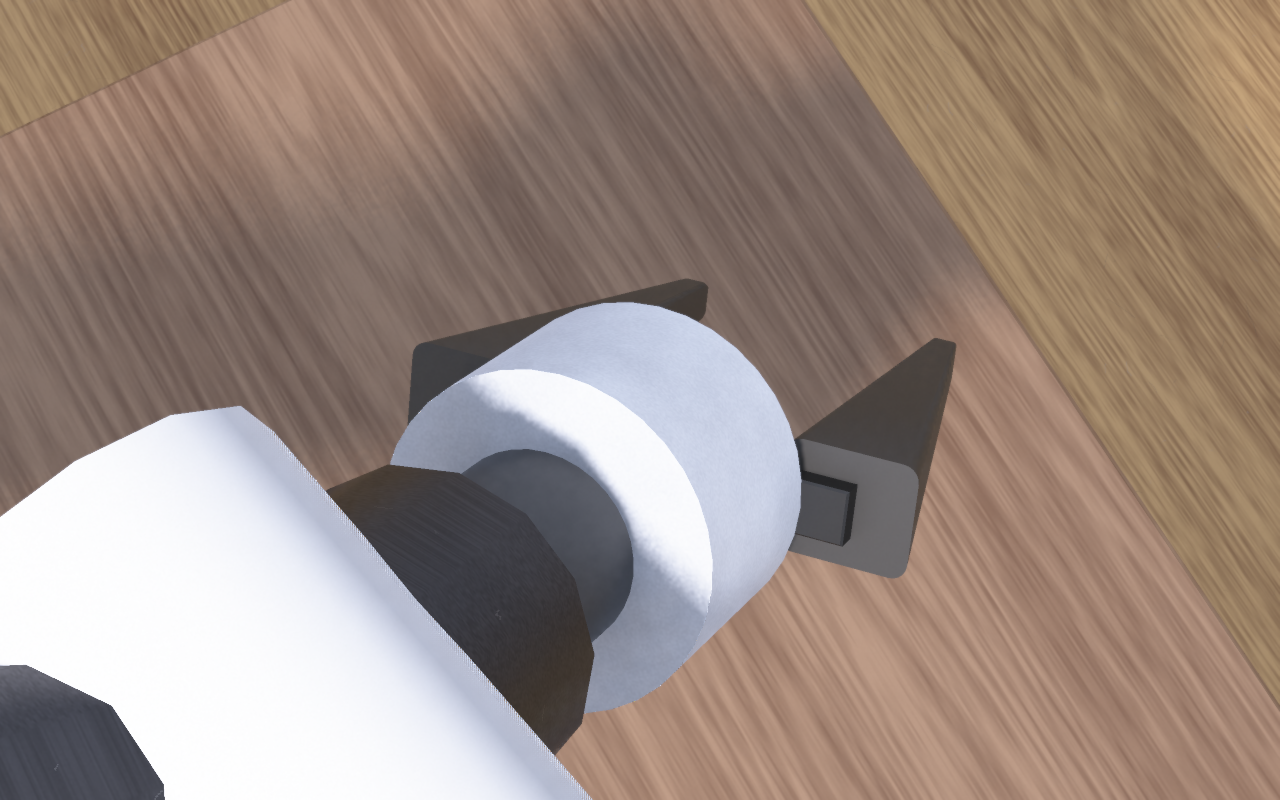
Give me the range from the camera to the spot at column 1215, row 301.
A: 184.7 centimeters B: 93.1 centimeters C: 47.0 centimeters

A

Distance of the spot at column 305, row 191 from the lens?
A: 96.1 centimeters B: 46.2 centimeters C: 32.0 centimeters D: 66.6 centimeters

A

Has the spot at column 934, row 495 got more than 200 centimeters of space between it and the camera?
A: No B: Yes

A

